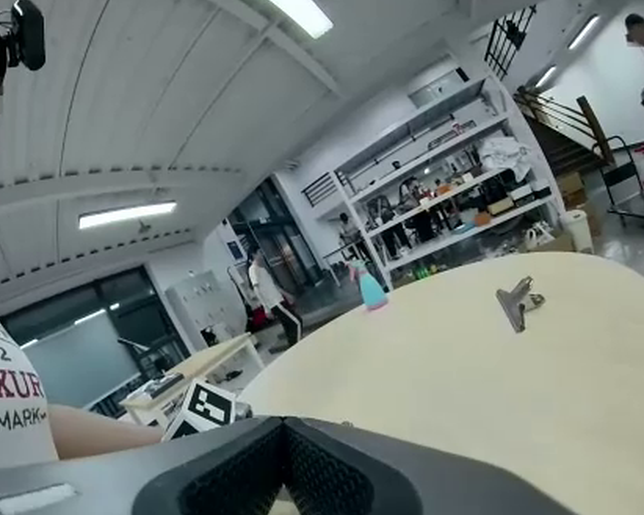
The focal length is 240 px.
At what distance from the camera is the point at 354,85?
2630 mm

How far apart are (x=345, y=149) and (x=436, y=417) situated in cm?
541.5

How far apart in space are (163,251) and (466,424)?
14.997 feet

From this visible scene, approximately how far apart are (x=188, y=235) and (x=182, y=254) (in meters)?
0.376

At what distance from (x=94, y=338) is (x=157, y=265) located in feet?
5.310

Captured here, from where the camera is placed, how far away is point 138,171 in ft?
6.895

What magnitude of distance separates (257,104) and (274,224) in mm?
2832

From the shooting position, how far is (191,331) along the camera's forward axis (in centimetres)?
337.2

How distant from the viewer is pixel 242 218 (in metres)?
4.690

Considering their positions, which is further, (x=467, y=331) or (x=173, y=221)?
(x=173, y=221)

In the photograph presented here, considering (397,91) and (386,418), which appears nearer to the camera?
(386,418)

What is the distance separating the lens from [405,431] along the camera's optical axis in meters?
0.258

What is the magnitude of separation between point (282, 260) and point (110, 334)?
3447 millimetres

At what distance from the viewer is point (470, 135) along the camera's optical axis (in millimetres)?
1967

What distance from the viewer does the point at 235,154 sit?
303.1cm

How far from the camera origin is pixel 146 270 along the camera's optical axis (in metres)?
3.484

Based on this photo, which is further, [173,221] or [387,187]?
[173,221]

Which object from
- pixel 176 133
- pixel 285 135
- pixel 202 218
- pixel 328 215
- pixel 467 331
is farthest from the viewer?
pixel 328 215

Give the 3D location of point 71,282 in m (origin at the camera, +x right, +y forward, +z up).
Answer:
(-3.820, 2.446, -0.240)

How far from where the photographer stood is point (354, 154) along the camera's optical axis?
2415 mm

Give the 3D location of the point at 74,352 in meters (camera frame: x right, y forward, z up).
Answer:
(-3.673, 2.201, -1.315)

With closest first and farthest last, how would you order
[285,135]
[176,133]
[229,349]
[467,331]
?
1. [467,331]
2. [229,349]
3. [176,133]
4. [285,135]

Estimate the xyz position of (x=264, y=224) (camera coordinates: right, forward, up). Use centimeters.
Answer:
(-119.0, 484.5, 70.3)
